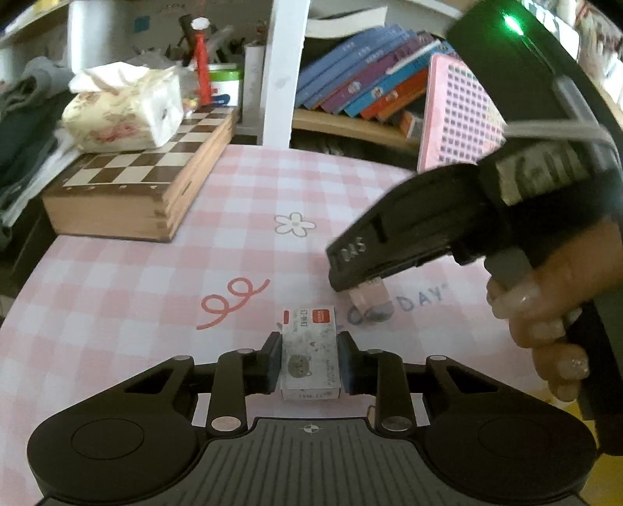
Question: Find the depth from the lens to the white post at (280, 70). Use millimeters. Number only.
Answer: 319

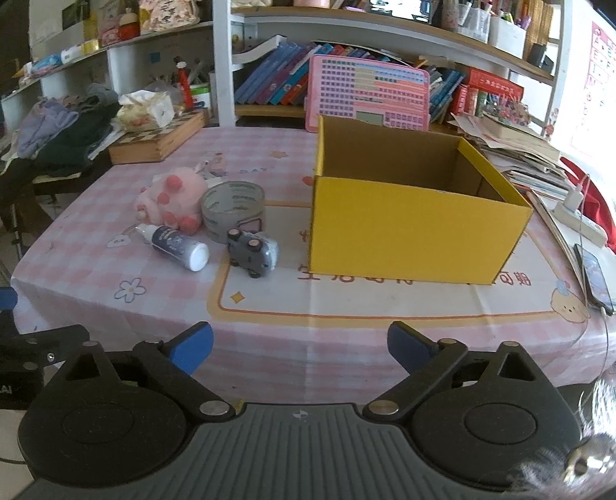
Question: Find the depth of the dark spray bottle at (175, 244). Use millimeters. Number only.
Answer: 297

